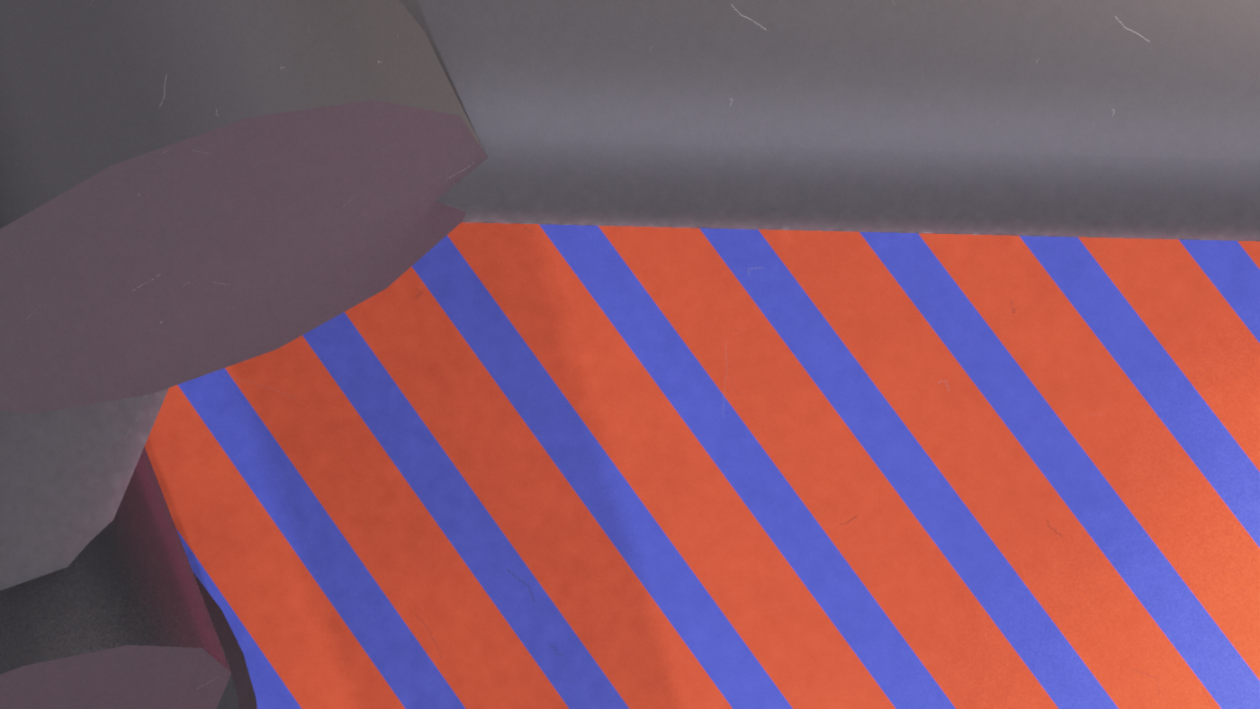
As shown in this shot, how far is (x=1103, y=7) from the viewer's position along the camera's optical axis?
2.698 ft

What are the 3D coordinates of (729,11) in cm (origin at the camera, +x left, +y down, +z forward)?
(-1.6, -5.4, 81.0)

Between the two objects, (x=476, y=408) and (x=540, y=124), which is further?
(x=476, y=408)

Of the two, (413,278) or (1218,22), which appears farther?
(413,278)

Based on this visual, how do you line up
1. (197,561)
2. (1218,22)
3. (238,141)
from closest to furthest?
(238,141)
(1218,22)
(197,561)

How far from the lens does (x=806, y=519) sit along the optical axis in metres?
1.210

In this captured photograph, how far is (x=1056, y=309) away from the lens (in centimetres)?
123.1

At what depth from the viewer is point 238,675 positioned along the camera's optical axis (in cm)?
115.7

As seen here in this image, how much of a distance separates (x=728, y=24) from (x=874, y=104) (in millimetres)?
28

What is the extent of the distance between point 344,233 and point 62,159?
67 mm

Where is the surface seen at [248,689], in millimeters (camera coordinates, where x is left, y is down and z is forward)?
(85, 75, 1157)

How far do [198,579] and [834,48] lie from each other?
0.389 metres

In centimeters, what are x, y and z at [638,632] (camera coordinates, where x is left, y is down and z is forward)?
(-0.2, 6.4, 119.9)

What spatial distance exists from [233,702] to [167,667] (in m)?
0.173

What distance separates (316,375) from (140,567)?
0.246 metres

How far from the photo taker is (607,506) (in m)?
1.210

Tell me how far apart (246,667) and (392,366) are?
9.5 centimetres

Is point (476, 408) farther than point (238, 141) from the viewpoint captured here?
Yes

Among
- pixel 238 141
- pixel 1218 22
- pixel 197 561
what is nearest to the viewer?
pixel 238 141

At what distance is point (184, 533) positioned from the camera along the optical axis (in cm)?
120.4

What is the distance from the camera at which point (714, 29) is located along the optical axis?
81.0cm

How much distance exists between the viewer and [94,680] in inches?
38.25

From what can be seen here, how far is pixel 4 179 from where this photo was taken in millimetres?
769
